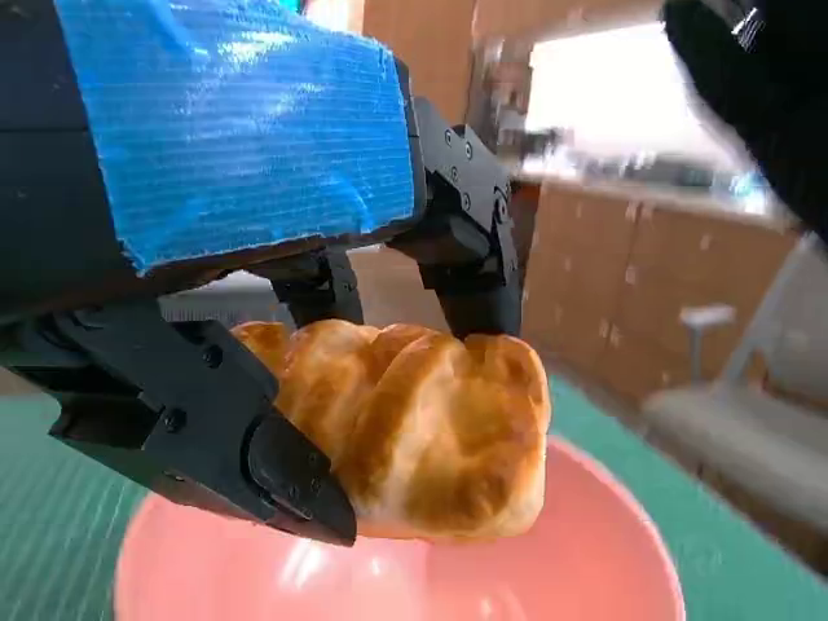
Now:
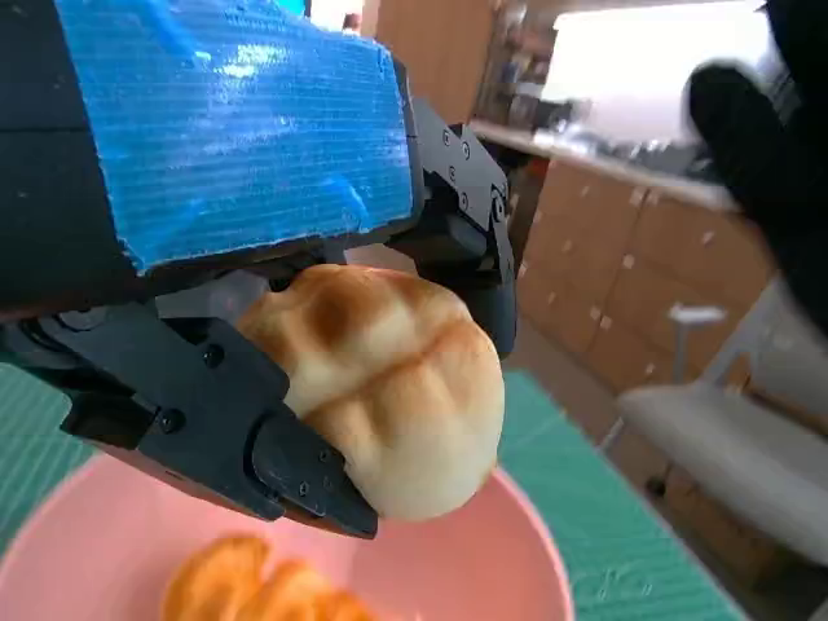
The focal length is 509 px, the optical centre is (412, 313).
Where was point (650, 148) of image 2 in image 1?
[636, 166]
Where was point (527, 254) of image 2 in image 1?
[528, 278]
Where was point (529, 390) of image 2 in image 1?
[564, 390]
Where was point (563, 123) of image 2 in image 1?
[549, 150]
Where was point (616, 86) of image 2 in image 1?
[596, 109]
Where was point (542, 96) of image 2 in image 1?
[526, 127]
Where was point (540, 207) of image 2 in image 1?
[536, 232]
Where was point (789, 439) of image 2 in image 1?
[819, 429]
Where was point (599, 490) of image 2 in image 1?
[652, 474]
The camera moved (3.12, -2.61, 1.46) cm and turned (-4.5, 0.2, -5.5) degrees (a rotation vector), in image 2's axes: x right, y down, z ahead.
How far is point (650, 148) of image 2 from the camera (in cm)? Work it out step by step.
Match in image 1: (636, 166)
Lens distortion: small
Corrected for the turn = (636, 166) rotated by (4.5, -0.2, 5.5) degrees = (655, 145)
Shift in x = 655 - 650 = 5 px, too small to triangulate
Depth ≈ 195.9 cm
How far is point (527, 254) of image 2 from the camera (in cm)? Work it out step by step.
Match in image 1: (528, 278)
Lens distortion: small
Corrected for the turn = (528, 278) rotated by (4.5, -0.2, 5.5) degrees = (532, 249)
Shift in x = 532 - 527 = 5 px, too small to triangulate
Depth ≈ 236.0 cm
